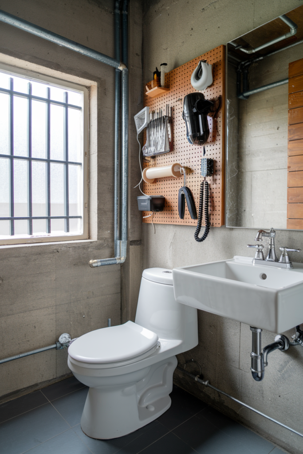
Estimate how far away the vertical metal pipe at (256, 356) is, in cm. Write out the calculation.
Edge pixels: (256, 327), (257, 380)
True size ≈ 23.0 cm
Size in pixels = √((257 - 256)² + (380 - 327)²) = 53 px
Focal length ≈ 290 px
Distance from the camera = focal length · true size / size in pixels = 290 · 23.0 / 53 = 125.8 cm
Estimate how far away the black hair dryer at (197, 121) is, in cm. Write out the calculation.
Edge pixels: (199, 92), (193, 144)
True size ≈ 30.5 cm
Size in pixels = √((199 - 193)² + (144 - 92)²) = 52 px
Distance from the camera = focal length · true size / size in pixels = 290 · 30.5 / 52 = 170.1 cm
